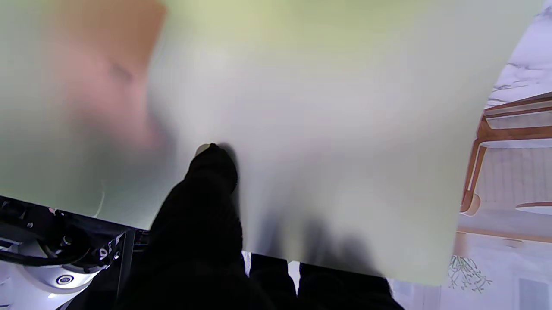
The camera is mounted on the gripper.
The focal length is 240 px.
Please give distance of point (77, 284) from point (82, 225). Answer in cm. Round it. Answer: roughly 6 cm
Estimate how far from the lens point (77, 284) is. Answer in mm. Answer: Roughly 217 mm from the viewpoint.
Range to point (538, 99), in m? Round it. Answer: I'd say 0.40 m.
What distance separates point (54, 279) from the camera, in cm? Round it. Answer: About 20 cm.
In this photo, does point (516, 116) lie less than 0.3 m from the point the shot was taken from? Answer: no
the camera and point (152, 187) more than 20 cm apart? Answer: no
